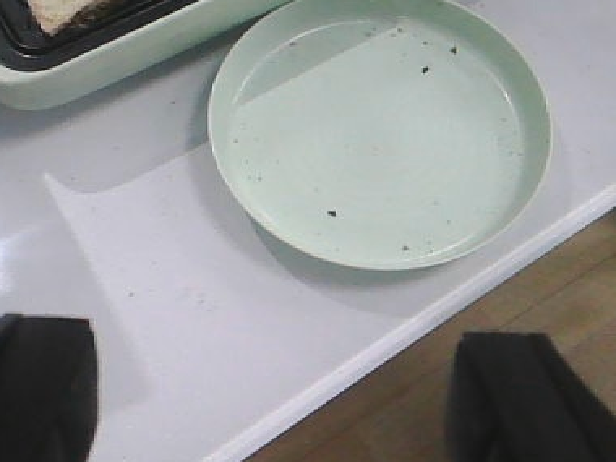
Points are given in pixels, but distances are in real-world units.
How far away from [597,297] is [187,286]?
3.334 ft

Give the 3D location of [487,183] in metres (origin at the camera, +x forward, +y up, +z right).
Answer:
(0.436, 0.026, 0.097)

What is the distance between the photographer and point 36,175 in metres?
0.44

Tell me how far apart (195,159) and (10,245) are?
0.11 m

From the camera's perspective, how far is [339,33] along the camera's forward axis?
48.0 cm

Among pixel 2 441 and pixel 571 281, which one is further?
pixel 571 281

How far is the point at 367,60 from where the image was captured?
47.2cm

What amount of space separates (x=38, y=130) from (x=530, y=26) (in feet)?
0.99

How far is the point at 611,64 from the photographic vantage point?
0.48 m

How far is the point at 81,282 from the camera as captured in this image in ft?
1.35

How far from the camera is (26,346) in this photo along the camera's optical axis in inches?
4.14

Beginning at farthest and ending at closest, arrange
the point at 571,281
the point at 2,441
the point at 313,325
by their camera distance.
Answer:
the point at 571,281
the point at 313,325
the point at 2,441

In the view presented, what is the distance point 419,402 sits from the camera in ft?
3.92

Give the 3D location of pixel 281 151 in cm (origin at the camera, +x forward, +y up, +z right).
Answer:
(44.2, 4.4, -1.5)

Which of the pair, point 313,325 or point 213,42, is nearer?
point 313,325

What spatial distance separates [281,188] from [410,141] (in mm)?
79

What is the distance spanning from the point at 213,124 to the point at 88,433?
326 millimetres

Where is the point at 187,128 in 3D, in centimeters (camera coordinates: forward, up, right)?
(45.2, 5.8, -6.9)

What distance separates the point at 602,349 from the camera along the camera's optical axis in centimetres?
124.5

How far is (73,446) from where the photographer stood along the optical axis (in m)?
0.10

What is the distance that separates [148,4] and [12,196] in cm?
12.8

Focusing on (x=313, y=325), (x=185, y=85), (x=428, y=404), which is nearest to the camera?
(x=313, y=325)

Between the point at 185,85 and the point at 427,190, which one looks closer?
the point at 427,190
